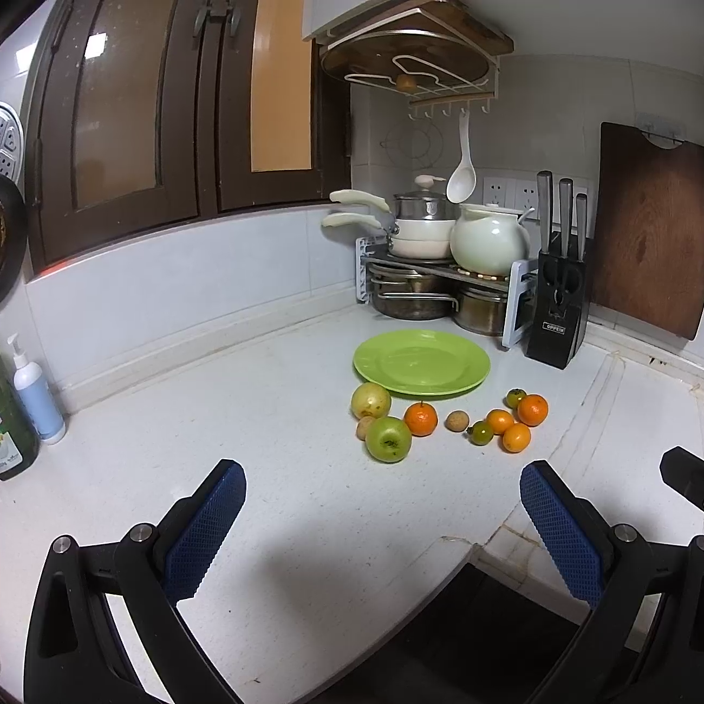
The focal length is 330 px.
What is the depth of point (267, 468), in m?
0.348
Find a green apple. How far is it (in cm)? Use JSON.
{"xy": [388, 438], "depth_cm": 34.1}
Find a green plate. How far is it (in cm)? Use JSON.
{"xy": [415, 363], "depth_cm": 54.9}
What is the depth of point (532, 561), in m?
0.238
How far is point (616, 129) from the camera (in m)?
0.397
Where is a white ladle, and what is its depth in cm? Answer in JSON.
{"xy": [463, 182], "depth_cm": 61.4}
